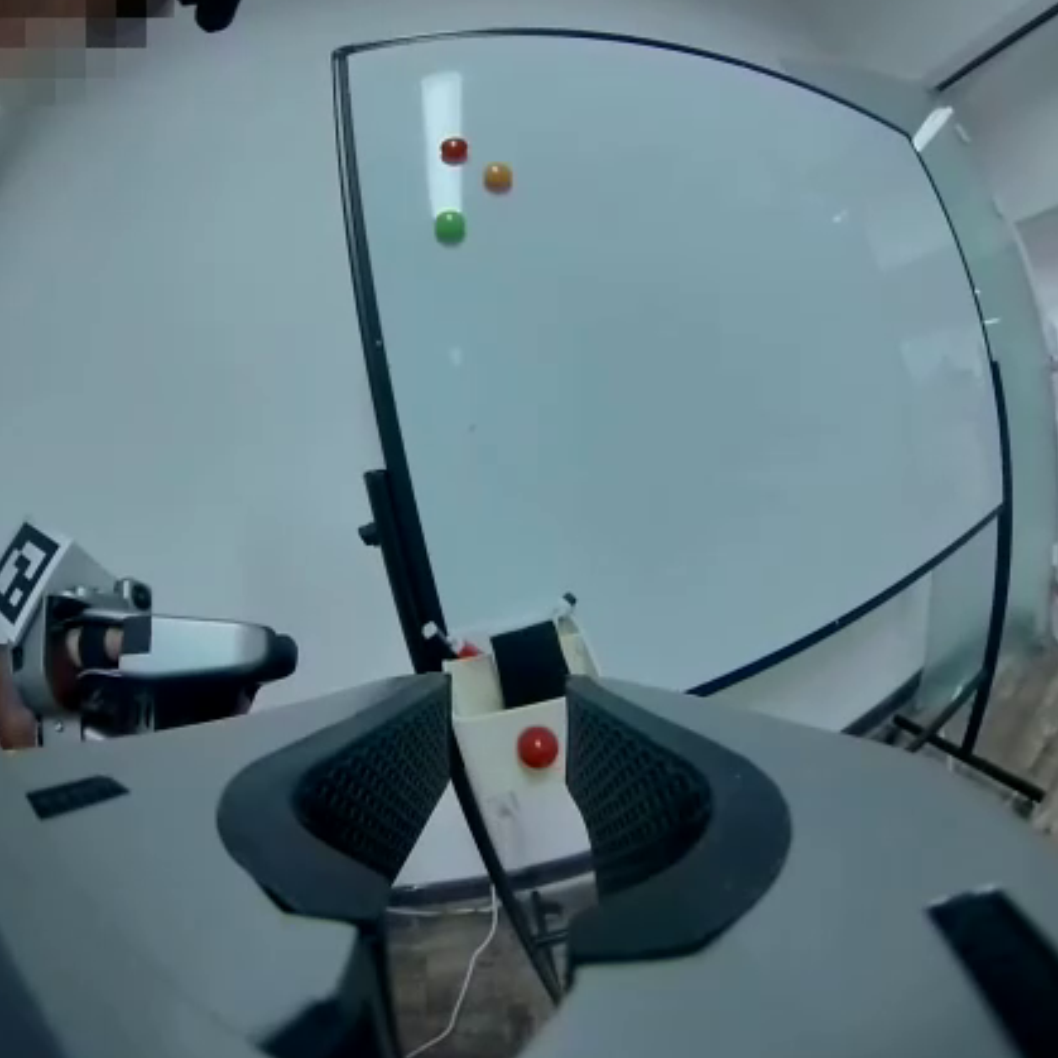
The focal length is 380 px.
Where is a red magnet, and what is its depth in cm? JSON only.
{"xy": [539, 748], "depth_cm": 24.1}
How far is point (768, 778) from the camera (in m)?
0.047
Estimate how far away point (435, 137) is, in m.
0.328
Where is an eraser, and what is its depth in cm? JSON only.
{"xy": [529, 662], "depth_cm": 27.5}
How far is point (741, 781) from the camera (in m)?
0.048
